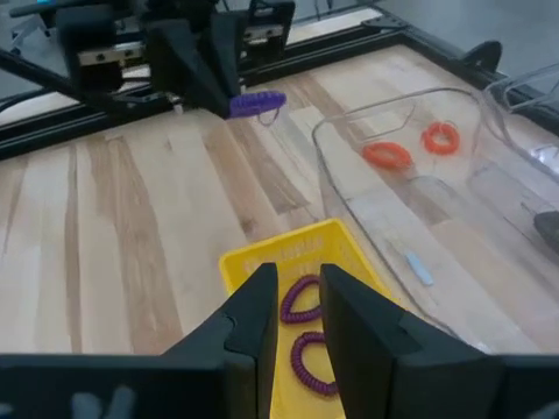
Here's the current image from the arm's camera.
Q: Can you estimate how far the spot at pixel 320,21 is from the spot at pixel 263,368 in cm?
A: 80 cm
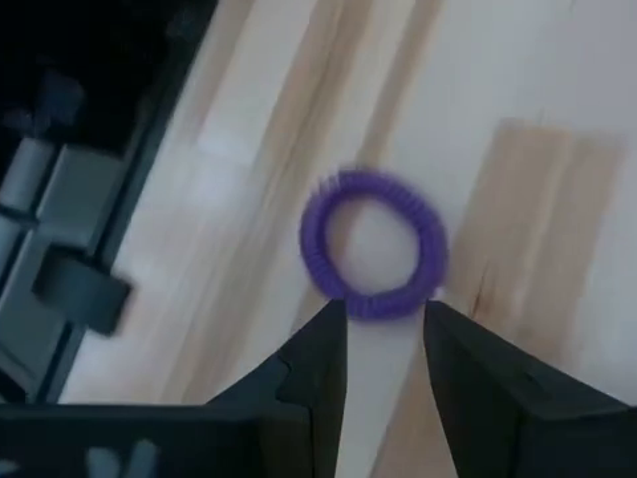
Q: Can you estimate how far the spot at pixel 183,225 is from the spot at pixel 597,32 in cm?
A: 16 cm
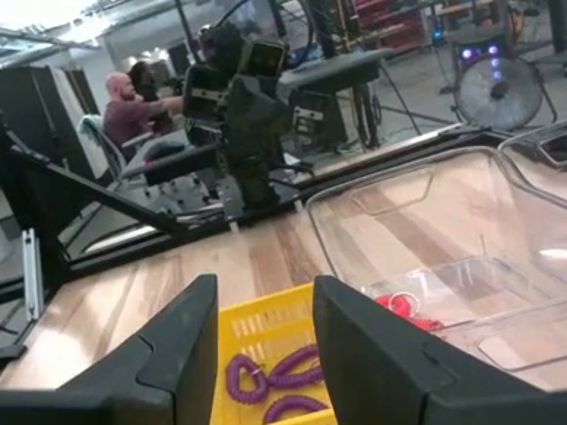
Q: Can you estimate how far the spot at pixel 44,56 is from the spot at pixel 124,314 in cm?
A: 426 cm
